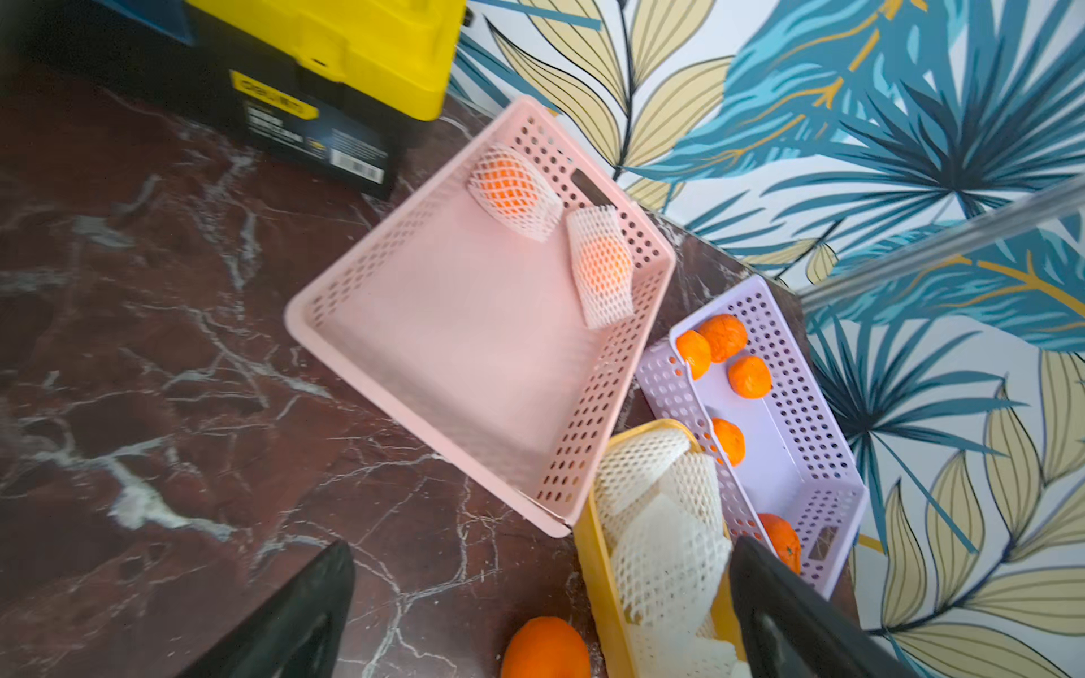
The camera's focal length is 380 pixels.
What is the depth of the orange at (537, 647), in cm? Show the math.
Real size ≈ 6.6 cm
Edges: (507, 647), (586, 647)
Size in the image = 586 - 507 = 79 px
Depth = focal length · real size / size in the image = 380 · 6.6 / 79 = 31.7 cm
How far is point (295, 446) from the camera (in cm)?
29.4
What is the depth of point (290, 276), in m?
0.32
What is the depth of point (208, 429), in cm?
27.1
